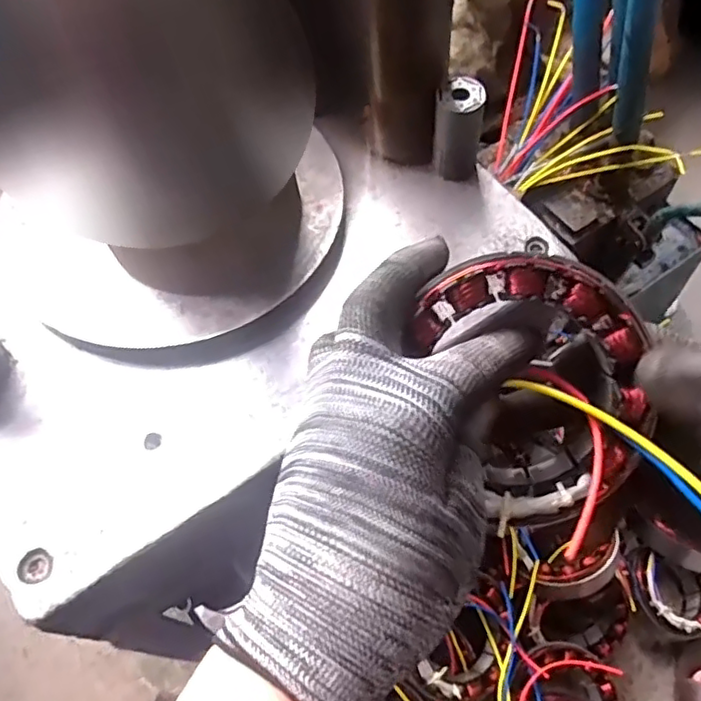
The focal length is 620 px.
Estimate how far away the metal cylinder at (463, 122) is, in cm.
50.4
